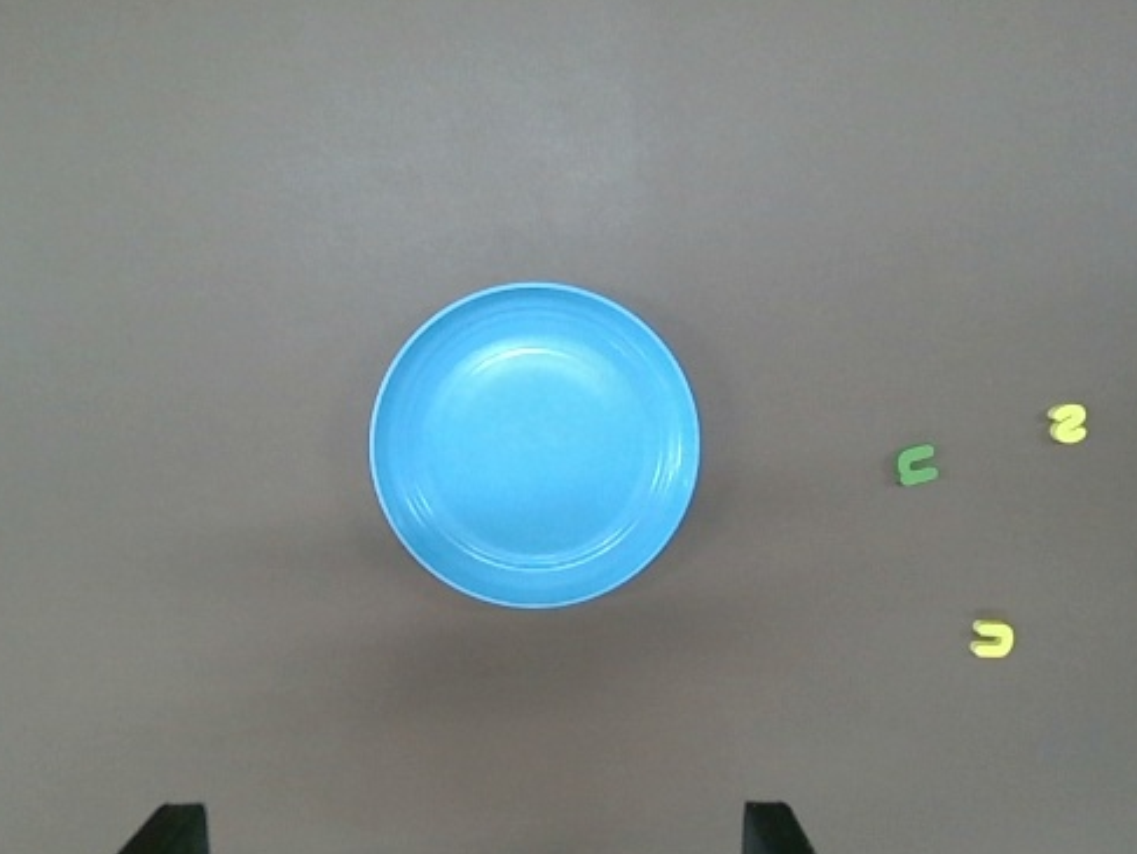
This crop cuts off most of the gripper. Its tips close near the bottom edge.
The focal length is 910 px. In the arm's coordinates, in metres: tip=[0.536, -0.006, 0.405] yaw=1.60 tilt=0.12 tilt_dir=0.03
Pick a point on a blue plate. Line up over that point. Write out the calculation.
Blue plate: at (534, 445)
Where the gripper would land: (519, 444)
Gap right in the picture ≈ 0.010 m
Gap up in the picture ≈ 0.000 m
Picture right, in the arm's axes = (cos(yaw), sin(yaw)) = (cos(1.60), sin(1.60)) = (-0.029, 1.000)
Picture up, in the arm's axes = (-sin(yaw), cos(yaw)) = (-1.000, -0.029)
Move = gap right × picture right + gap up × picture up = 0.010 × (-0.029, 1.000) + 0.000 × (-1.000, -0.029) = (0.000, 0.010) m
Goal = tip + move = (0.536, -0.006) + (0.000, 0.010) = (0.536, 0.004) m
Length of the move = √(0.000² + 0.010²) = 0.010 m
Lined up before moving (within 0.02 m)? 0.010 < 0.02, so yes
